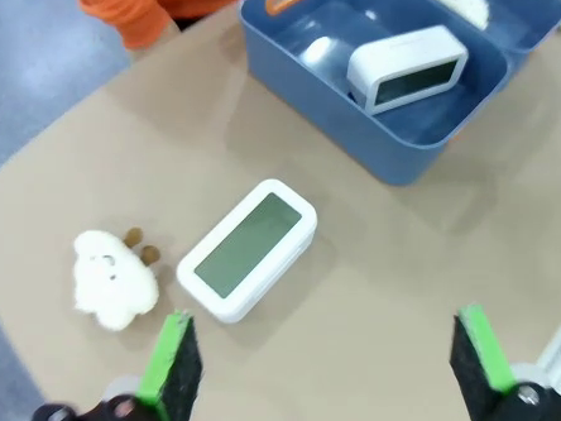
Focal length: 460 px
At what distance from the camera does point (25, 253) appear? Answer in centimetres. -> 46.0
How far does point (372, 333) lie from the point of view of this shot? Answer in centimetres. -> 42.9
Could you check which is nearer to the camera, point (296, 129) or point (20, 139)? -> point (296, 129)
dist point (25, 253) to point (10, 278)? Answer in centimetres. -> 3.4
